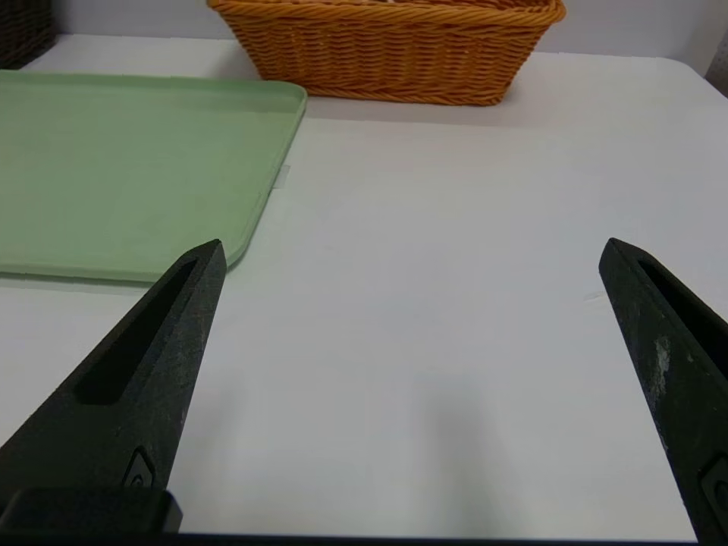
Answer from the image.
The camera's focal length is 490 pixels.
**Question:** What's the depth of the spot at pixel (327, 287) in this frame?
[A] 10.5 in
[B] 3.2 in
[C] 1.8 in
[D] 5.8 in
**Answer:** A

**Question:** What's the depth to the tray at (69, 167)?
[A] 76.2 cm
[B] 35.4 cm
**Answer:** B

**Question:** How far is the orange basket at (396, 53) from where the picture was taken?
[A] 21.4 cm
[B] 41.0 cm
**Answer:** B

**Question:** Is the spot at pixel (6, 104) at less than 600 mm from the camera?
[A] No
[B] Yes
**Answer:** B

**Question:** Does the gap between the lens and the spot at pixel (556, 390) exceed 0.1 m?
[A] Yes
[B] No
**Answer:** A

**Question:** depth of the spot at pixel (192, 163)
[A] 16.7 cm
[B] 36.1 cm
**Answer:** B

